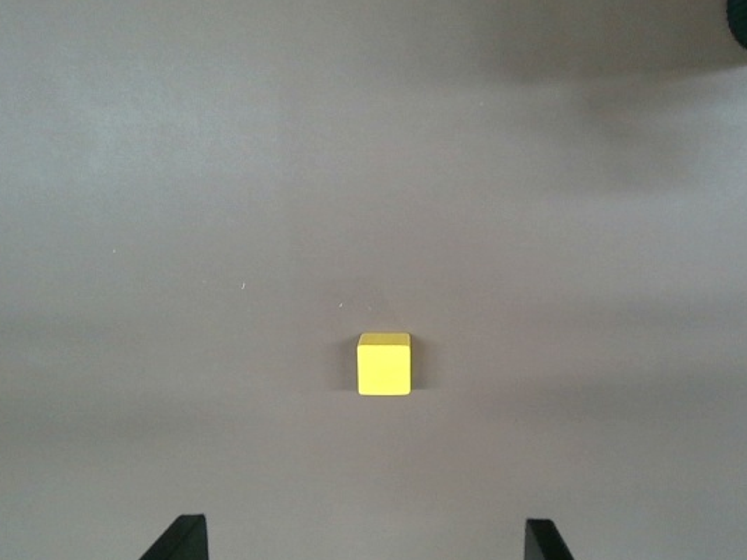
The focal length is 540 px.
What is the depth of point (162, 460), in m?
0.59
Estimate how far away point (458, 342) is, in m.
0.56
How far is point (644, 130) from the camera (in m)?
0.50
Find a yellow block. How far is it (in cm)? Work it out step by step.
Position in the image: (383, 351)
Edges: (358, 363), (409, 363)
Size in the image = 409 - 358 = 51 px
True size: about 4.8 cm
Distance from the camera = focal length * true size / size in the image = 540 * 4.8 / 51 = 50.8 cm
